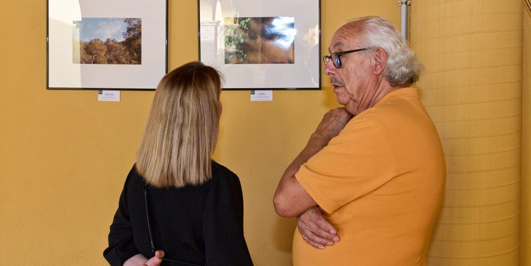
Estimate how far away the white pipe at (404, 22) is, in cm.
243.6
